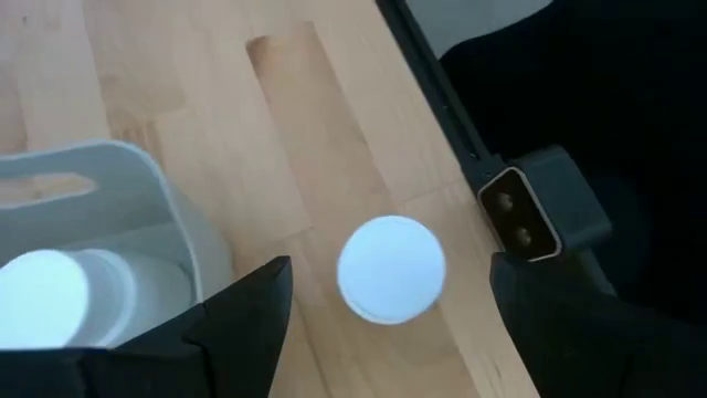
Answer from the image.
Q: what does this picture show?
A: A gripper's view of a round white object on a wood surface, with a light grey bin to the left and a dark boxy device to the right.
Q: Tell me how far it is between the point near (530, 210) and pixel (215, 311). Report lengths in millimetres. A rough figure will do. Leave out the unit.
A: 124
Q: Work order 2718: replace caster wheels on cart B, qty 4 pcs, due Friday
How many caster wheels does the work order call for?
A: 4 pcs
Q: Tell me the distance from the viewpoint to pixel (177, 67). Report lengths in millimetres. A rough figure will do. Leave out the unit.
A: 217
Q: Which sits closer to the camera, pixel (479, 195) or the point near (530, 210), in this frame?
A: point near (530, 210)
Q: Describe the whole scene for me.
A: A wrist or gripper camera looks down at a light wood surface, with dark gripper fingers at the bottom left and right. A round white object sits between them, and a pale grey bin holding a white cylindrical item is on the left. On the right there's a dark bar with a small boxy device that has two round lenses or openings, next to a black area.
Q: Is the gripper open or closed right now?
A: The gripper is open.
